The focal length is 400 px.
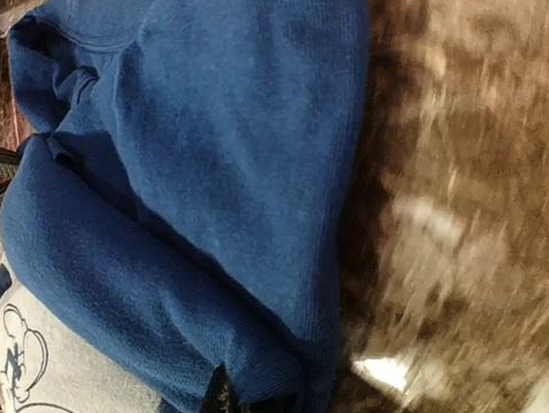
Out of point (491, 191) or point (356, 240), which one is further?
point (356, 240)

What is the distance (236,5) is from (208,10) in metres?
0.010

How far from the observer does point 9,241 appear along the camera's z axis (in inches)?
4.70

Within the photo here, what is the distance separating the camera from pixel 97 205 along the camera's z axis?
0.389ft

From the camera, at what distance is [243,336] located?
0.082 m

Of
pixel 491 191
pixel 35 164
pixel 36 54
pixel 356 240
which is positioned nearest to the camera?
pixel 491 191

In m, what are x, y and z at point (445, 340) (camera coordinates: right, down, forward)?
(0.035, 0.028, 0.073)

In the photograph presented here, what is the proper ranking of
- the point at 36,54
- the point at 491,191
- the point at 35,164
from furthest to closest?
1. the point at 36,54
2. the point at 35,164
3. the point at 491,191

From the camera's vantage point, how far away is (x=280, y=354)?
82 mm

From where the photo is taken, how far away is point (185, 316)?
90 millimetres

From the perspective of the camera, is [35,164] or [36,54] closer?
[35,164]

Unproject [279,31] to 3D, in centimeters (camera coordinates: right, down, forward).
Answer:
(0.1, -3.5, 7.5)

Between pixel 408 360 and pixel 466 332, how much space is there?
1.5 cm

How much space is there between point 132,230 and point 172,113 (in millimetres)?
36

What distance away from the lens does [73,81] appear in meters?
0.154

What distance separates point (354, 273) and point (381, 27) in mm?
53

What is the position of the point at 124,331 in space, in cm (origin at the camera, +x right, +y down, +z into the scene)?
(-4.0, 3.4, 9.8)

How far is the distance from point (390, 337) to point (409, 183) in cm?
3.4

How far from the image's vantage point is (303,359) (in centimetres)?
8.4

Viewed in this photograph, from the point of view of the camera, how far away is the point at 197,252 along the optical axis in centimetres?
10.0

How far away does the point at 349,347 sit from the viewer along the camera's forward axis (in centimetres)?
8.9

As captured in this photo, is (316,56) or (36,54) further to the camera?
(36,54)

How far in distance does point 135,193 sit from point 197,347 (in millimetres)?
51
